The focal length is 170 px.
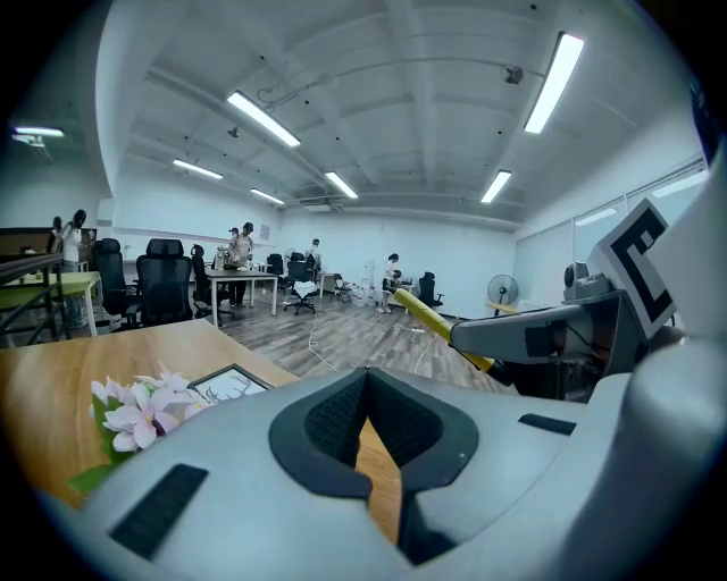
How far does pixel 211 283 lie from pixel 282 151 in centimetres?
313.3

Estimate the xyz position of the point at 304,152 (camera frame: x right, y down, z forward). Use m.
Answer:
(-1.390, -3.190, 3.319)

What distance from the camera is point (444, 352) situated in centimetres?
242.5

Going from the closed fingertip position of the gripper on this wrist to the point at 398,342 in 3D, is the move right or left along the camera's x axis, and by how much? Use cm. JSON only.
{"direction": "right", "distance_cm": 53.7}

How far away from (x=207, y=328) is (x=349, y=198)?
5.404 meters

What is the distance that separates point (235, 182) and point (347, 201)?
354.4 cm

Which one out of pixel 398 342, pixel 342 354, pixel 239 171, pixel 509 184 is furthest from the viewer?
pixel 239 171

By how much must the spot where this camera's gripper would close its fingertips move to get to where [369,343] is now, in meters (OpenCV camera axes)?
(0.076, 0.777, 2.379)

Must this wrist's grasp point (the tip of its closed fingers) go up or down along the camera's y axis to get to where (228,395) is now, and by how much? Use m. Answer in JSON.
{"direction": "down", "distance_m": 0.184}

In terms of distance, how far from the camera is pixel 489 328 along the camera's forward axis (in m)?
0.109

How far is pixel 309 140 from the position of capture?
9.497ft

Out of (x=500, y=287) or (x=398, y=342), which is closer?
(x=398, y=342)

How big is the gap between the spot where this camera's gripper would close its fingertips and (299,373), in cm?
174.8

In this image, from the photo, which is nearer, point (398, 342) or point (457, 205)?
point (398, 342)

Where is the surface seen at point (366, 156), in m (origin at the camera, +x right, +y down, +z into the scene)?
(0.053, -3.151, 3.517)

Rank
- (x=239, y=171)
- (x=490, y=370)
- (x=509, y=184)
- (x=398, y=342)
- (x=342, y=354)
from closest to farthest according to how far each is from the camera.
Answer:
(x=490, y=370)
(x=342, y=354)
(x=398, y=342)
(x=509, y=184)
(x=239, y=171)

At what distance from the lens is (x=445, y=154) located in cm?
302.3

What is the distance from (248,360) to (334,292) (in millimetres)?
4959

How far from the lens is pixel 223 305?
2.819 meters

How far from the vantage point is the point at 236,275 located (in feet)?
7.263

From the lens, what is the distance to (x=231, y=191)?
4104mm

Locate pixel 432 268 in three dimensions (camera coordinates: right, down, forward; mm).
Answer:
(1907, -544, 4613)

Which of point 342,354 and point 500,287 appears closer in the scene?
point 342,354

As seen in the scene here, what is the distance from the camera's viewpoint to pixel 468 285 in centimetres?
428.5

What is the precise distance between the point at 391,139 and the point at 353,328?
3.880 m

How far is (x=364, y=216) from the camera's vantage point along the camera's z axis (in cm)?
525.9

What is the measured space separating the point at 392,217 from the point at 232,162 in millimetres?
4755
